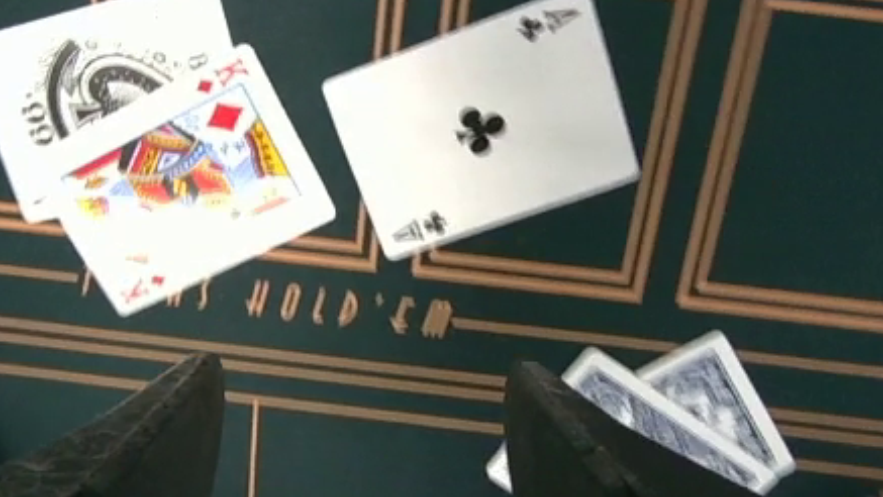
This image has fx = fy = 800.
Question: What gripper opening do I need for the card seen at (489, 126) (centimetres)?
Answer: 8.8 centimetres

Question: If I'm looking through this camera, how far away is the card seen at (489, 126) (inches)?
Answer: 10.1 inches

